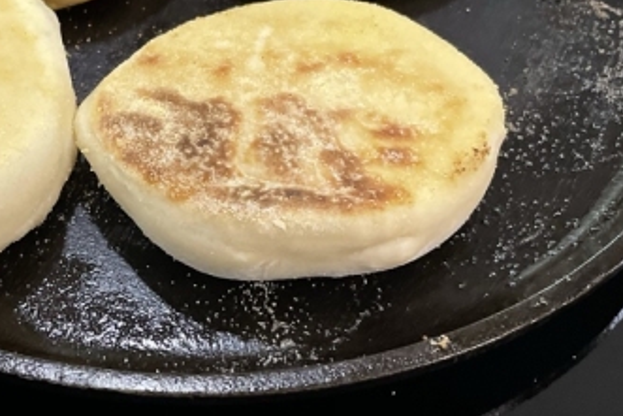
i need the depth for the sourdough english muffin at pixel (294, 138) Approximately 38.7 centimeters
